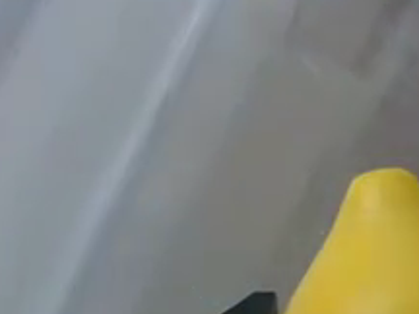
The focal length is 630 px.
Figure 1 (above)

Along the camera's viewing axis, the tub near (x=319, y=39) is seventeen centimetres out.
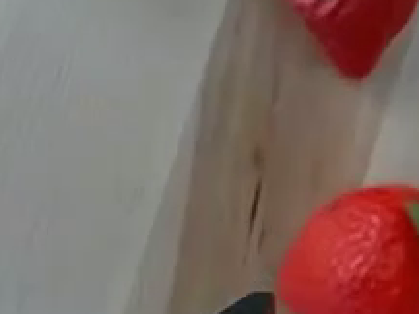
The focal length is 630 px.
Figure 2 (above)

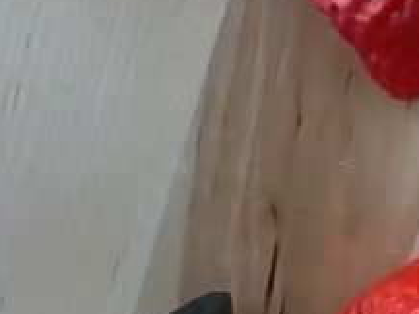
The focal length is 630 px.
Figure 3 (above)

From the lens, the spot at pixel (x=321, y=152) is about eleven centimetres away.
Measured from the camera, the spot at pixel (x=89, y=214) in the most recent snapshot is eleven centimetres away.
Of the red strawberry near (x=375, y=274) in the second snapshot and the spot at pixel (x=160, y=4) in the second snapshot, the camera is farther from the spot at pixel (x=160, y=4) in the second snapshot.
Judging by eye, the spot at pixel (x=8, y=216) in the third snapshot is eleven centimetres from the camera.
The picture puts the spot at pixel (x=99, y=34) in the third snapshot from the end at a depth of nineteen centimetres.
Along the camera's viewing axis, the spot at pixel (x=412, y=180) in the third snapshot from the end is ten centimetres out.
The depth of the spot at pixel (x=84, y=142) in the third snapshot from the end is eighteen centimetres.
